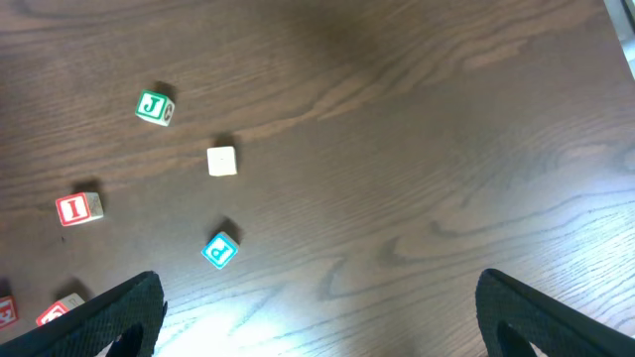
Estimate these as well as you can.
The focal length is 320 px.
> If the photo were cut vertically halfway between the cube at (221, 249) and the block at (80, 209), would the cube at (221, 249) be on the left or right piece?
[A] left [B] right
B
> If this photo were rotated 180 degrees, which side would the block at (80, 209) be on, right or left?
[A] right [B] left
A
